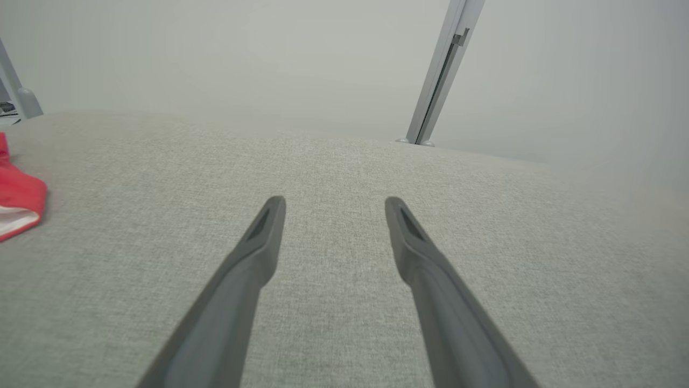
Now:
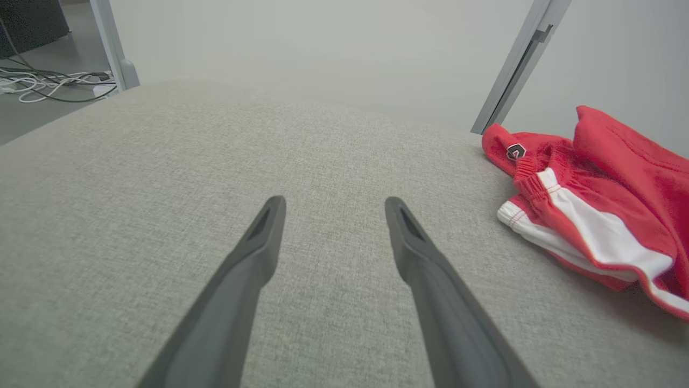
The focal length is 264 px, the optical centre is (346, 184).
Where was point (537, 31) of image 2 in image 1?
[455, 35]
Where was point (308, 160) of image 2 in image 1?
[197, 202]
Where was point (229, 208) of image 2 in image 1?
[77, 284]
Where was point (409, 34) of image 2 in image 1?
[333, 44]
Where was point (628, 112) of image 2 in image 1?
[547, 106]
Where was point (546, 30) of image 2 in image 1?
[463, 34]
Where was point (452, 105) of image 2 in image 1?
[385, 113]
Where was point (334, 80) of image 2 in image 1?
[261, 95]
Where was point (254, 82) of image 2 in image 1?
[174, 103]
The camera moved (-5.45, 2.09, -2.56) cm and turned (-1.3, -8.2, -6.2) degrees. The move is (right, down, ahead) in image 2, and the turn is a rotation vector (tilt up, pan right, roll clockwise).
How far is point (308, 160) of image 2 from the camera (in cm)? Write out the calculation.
Same point in image 1: (197, 202)
Lens distortion: small
With the camera's turn undone = (197, 202) rotated by (1.3, 8.2, 6.2) degrees = (243, 182)
Disparity in x = 243 - 308 = -65 px
Pixels from centre = 243 - 346 = -103 px
Depth = (focal length * move right - pixels from centre * move ahead) / disparity = (264 * (-5.45) - (-103) * (-2.56)) / (-65) = (-1438.8 - 263.68) / (-65) = -1702.48 / (-65) = 26.2 cm
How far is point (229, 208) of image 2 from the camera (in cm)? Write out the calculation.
Same point in image 1: (77, 284)
Lens distortion: too large to triangulate
Depth: about 19.4 cm
